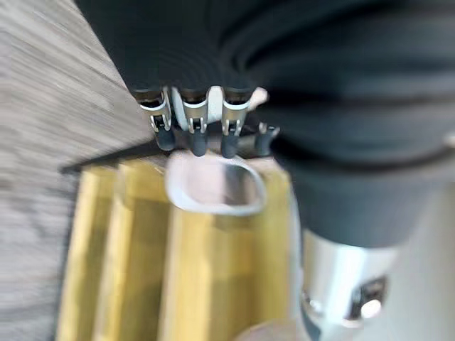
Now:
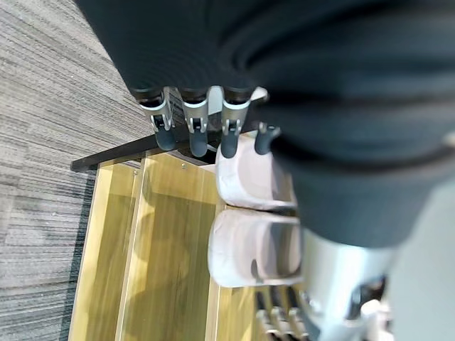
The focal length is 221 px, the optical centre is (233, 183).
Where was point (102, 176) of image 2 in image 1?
[87, 180]
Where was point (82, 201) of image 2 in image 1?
[69, 202]
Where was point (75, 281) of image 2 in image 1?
[63, 277]
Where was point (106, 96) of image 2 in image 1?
[93, 104]
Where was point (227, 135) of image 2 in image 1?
on the gripper
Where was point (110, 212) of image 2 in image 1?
[96, 213]
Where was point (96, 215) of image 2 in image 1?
[82, 216]
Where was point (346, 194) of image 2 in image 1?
on the gripper
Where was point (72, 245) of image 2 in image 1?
[62, 243]
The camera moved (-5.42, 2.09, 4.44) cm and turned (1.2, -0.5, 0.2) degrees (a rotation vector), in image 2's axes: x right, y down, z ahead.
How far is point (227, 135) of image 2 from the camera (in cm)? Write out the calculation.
Match in image 1: it moves with the camera, so can't triangulate
Estimated depth ≈ 15.1 cm
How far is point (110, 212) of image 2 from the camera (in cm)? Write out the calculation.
Match in image 1: (96, 213)
Lens distortion: small
With the camera's turn undone = (96, 213) rotated by (-1.2, 0.5, -0.2) degrees = (98, 218)
Shift in x = 98 − 110 = -12 px
Pixels from centre = 98 − 233 = -135 px
Depth = (focal length × move right − pixels from centre × move ahead) ÷ shift = (221 × (-5.42) − (-135) × 4.44) ÷ (-12) = (-1197.82 − (-599.4)) ÷ (-12) = -598.42 ÷ (-12) = 49.9 cm
